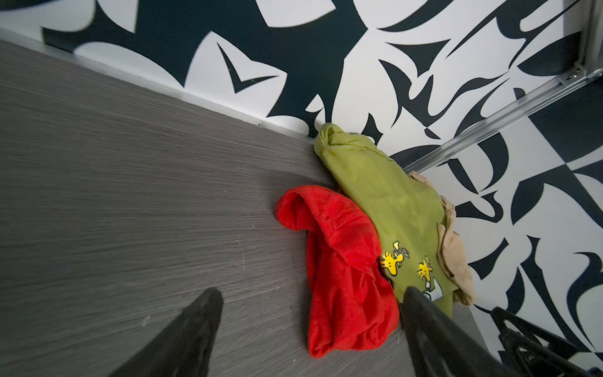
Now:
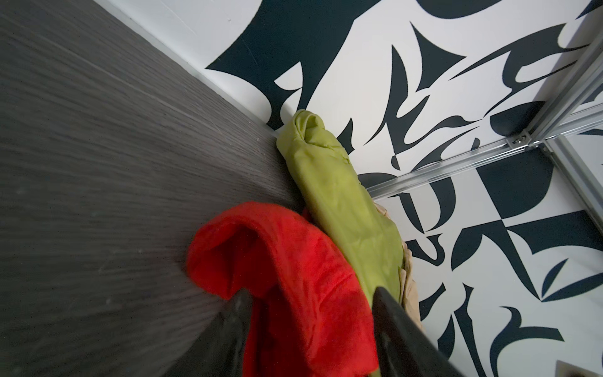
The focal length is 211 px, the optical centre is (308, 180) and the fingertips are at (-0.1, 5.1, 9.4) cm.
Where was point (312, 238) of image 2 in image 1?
[334, 198]
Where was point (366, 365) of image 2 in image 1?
[363, 252]
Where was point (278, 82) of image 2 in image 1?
[307, 109]
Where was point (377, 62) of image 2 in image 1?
[373, 73]
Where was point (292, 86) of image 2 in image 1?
[317, 109]
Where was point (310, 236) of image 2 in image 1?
[332, 197]
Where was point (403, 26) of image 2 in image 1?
[381, 46]
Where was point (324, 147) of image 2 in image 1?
[341, 144]
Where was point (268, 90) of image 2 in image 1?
[303, 116]
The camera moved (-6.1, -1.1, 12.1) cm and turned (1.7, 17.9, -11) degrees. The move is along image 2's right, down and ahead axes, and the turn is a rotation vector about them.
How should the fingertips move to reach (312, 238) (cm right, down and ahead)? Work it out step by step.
In image 1: (334, 198)
Lens distortion: small
Corrected for the turn = (334, 198) rotated by (-1.7, -17.9, 11) degrees = (263, 203)
Parallax in x = 263 - 312 = -49 px
Pixels from centre = 263 - 308 = -45 px
Depth = (focal length × move right - pixels from centre × move ahead) / parallax = (211 × (-6.1) - (-45) × 12.1) / (-49) = (-1287.1 - (-544.5)) / (-49) = -742.6 / (-49) = 15.2 cm
Right of the camera ≈ 0.2 cm
Down from the camera ≈ 3.9 cm
Offset = (right, down, depth) - fingertips = (0.2, 3.9, 15.2) - (-0.1, 5.1, 9.4) = (0.3, -1.2, 5.8) cm
Between the fingers? no
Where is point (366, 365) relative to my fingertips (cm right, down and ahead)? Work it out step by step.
In image 1: (363, 252)
Lens distortion: small
Corrected for the turn = (363, 252) rotated by (-1.7, -17.9, 11) degrees = (281, 260)
Parallax in y = 260 - 365 = -105 px
Pixels from centre = 260 - 180 = 80 px
Depth = (focal length × move down - pixels from centre × move ahead) / parallax = (211 × (-1.1) - 80 × 12.1) / (-105) = (-232.1 - 968) / (-105) = -1200.1 / (-105) = 11.4 cm
Right of the camera ≈ 3.1 cm
Down from the camera ≈ 9.4 cm
Offset = (right, down, depth) - fingertips = (3.1, 9.4, 11.4) - (-0.1, 5.1, 9.4) = (3.2, 4.3, 2.0) cm
Between the fingers? no
